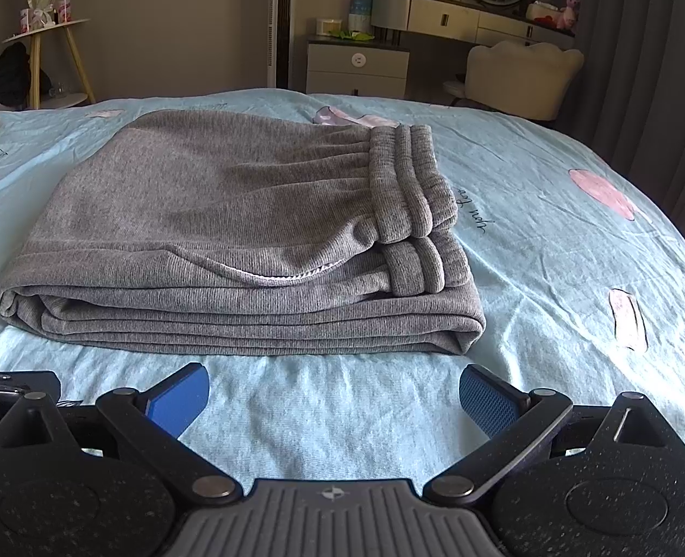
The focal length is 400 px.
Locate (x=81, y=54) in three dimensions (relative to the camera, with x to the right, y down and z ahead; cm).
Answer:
(-135.4, -116.6, 154.0)

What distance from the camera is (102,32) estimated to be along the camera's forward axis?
1505 millimetres

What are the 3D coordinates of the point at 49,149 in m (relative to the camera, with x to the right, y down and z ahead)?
(-0.421, -0.184, 0.449)

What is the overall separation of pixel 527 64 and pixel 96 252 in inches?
57.04

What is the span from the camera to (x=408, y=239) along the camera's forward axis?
241 millimetres

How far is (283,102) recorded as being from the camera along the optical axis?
0.607 m

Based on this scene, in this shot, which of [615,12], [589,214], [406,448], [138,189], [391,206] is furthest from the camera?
[615,12]

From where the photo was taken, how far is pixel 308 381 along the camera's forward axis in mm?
219

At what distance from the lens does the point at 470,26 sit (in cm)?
131.0

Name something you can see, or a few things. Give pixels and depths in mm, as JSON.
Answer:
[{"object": "white nightstand", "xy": [358, 68], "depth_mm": 1402}, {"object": "cream chair", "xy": [523, 73], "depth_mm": 1201}, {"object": "small round side table", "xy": [35, 69], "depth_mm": 1277}]

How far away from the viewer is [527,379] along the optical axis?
0.223 meters

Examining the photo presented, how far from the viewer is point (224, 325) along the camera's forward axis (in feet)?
0.714

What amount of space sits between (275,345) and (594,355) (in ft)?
0.678

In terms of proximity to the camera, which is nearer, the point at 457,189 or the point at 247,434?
the point at 247,434

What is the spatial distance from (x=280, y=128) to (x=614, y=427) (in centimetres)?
34.5

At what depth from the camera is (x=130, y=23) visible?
151.3cm

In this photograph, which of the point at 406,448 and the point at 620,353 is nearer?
the point at 406,448

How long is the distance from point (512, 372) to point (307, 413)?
0.401 ft
